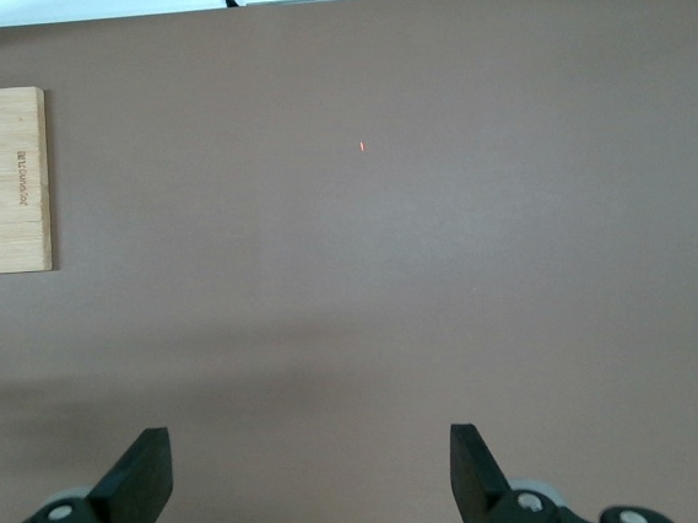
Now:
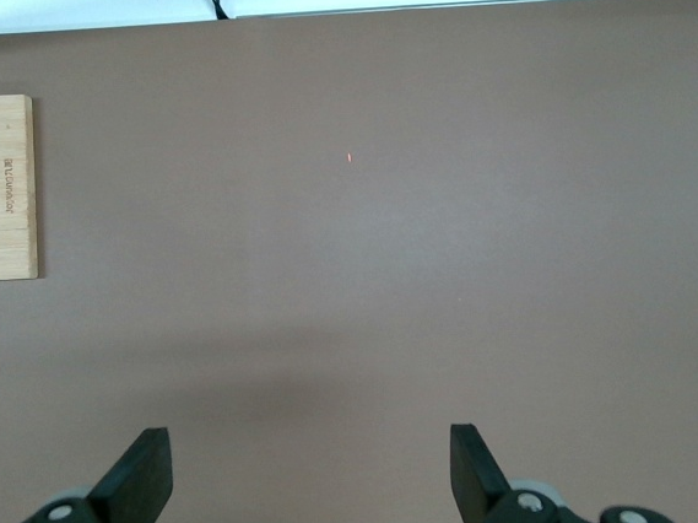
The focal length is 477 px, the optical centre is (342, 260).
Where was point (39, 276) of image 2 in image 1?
[53, 269]
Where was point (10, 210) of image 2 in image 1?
[24, 203]
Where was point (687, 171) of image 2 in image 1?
out of view
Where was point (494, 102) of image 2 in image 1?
[510, 87]
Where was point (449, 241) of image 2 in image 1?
[464, 230]
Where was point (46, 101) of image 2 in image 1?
[57, 93]
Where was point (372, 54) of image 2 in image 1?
[384, 40]
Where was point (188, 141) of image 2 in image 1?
[199, 132]
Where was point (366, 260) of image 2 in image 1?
[379, 250]
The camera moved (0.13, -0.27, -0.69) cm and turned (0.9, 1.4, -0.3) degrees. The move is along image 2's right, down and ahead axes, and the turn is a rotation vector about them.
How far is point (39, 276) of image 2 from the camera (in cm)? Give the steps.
Same point in image 1: (53, 269)
Lens distortion: small
Corrected for the turn = (53, 269) rotated by (-0.9, -1.4, 0.3) degrees = (37, 275)
Disparity in x = 37 - 39 = -2 px, too small to triangulate
Estimated depth ≈ 61.6 cm
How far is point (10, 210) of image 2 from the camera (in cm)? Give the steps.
Same point in image 1: (24, 203)
Lens distortion: small
Corrected for the turn = (24, 203) rotated by (-0.9, -1.4, 0.3) degrees = (8, 208)
Disparity in x = 8 - 10 = -2 px, too small to triangulate
Estimated depth ≈ 60.7 cm
